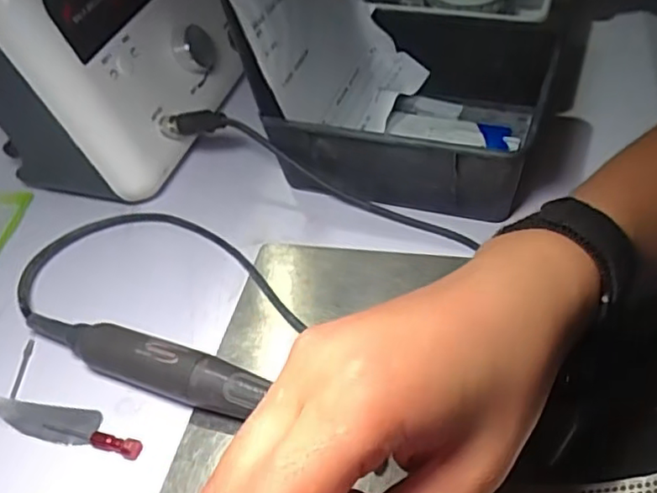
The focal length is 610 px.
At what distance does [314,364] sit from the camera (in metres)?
0.18

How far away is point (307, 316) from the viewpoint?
35.8 centimetres

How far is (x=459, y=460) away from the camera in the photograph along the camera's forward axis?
186 millimetres

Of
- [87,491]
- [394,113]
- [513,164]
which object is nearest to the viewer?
[87,491]

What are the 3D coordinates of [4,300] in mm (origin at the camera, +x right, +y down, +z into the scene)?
(-202, 37, 409)

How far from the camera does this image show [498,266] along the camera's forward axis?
0.23 metres

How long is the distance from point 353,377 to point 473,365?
0.130ft

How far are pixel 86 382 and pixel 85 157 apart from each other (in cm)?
15.2

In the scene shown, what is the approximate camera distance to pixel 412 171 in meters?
0.39

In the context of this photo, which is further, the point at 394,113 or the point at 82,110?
the point at 394,113

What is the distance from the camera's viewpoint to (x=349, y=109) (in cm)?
46.8

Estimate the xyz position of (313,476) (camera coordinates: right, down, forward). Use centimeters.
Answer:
(-0.4, 6.4, 16.4)

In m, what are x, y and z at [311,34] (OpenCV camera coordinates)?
(-0.009, -0.138, 0.435)

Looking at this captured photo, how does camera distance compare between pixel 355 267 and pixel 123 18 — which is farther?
pixel 123 18

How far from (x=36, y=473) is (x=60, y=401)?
0.138 ft

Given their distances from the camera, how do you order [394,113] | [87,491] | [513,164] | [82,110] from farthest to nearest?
[394,113] → [82,110] → [513,164] → [87,491]

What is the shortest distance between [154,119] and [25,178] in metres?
0.11

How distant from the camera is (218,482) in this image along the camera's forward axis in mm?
180

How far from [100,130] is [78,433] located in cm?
19.1

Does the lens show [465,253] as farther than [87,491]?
Yes

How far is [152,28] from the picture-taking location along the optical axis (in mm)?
447

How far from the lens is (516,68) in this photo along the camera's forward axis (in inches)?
19.06

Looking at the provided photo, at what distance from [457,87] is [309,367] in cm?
36.9
